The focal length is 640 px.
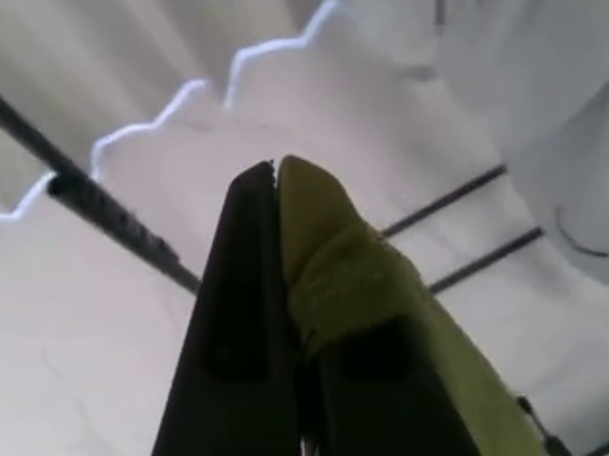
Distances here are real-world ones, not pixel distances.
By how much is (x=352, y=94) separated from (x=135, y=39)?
0.503 metres

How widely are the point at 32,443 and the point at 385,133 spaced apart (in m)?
1.020

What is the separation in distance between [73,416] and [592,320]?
1030 mm

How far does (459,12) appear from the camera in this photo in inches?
26.11

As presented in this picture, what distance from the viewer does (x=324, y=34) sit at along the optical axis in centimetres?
154.4

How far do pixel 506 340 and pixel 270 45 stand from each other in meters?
0.855

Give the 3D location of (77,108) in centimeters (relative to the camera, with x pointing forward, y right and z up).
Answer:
(140.9, -52.9, 28.0)

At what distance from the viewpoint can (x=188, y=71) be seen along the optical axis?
4.826 ft

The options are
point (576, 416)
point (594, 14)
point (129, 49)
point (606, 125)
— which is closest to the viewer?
point (594, 14)

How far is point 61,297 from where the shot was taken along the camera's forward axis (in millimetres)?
1432

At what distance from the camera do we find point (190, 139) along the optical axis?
1.519 metres

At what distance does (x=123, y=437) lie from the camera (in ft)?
4.170

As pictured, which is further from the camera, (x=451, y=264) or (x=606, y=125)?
(x=451, y=264)

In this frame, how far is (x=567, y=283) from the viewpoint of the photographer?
3.908 ft

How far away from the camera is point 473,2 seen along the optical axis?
64.4 cm

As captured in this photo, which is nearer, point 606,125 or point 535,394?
point 606,125

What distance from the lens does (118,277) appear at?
4.651ft

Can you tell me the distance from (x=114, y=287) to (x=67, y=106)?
17.04 inches

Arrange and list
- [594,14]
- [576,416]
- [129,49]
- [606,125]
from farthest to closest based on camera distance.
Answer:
[129,49]
[576,416]
[606,125]
[594,14]

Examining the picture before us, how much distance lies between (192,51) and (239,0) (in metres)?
0.153

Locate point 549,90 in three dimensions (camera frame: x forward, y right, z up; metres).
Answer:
(0.705, 0.261, 0.149)

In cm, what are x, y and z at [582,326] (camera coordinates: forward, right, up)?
(116.1, 47.8, -17.0)

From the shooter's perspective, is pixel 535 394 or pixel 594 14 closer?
pixel 594 14
